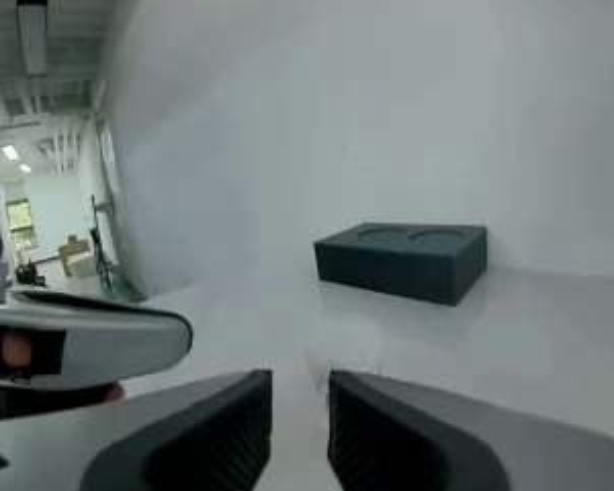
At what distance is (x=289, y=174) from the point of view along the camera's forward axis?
752 mm

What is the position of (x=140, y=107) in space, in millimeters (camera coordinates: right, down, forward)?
(-964, -785, 1542)

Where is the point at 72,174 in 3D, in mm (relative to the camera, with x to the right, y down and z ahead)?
(-3142, -894, 3468)

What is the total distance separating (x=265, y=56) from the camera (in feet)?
2.288

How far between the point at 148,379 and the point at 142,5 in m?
1.846

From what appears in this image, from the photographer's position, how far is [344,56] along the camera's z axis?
536 mm

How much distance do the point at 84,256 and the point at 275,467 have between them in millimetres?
4516

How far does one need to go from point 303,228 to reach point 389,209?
0.257 metres

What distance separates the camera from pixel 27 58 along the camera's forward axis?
5.354 ft

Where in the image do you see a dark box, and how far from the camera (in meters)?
[400, 260], 0.407 meters

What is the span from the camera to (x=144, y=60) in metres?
1.359

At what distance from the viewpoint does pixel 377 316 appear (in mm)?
390

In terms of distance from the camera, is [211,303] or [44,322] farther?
[211,303]

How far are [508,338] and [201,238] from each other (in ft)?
3.907

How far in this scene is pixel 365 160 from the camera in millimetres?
578

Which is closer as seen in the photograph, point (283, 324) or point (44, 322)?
point (44, 322)

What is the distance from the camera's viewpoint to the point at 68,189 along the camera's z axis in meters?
3.457

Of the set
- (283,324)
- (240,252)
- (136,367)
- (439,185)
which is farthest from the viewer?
(240,252)
